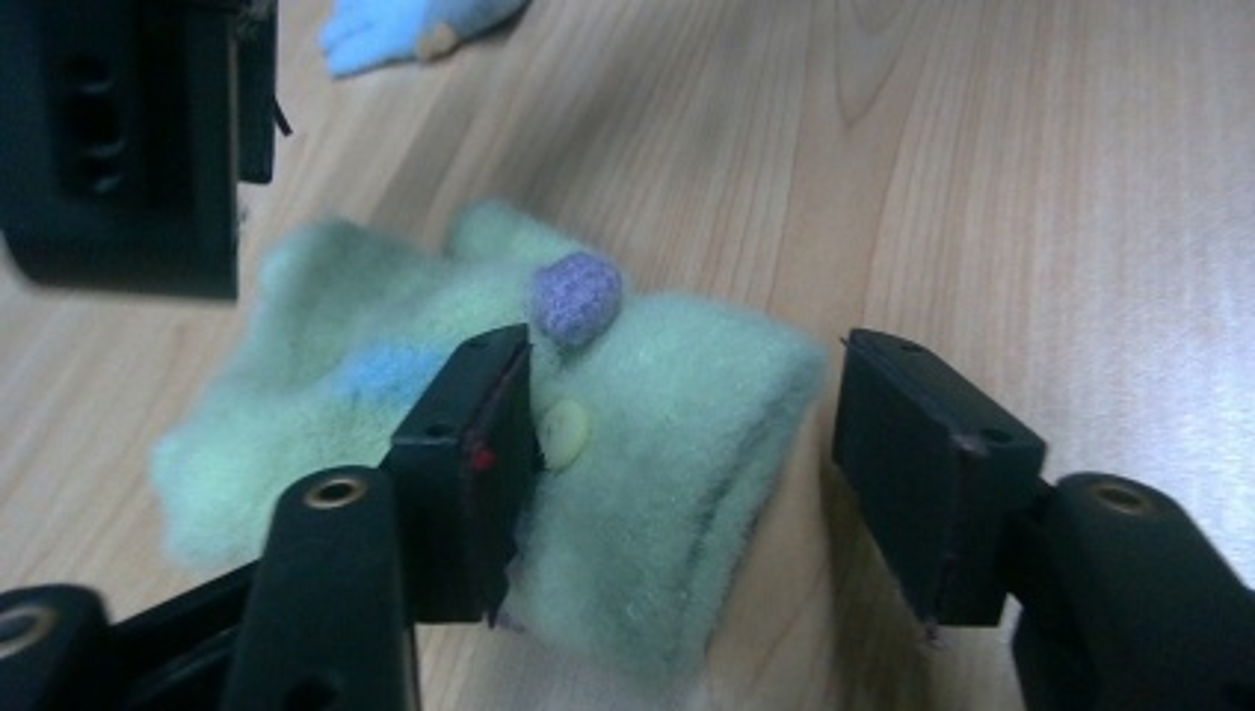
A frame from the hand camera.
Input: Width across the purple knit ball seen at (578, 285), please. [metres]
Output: 0.013 metres, roughly.
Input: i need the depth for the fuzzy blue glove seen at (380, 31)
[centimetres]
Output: The camera is 26.5 centimetres from the fuzzy blue glove seen at (380, 31).
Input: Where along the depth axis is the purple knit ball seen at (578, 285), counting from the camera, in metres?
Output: I'd estimate 0.097 metres.
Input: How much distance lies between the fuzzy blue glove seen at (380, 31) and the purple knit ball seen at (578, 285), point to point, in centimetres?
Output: That's roughly 23.0 centimetres.
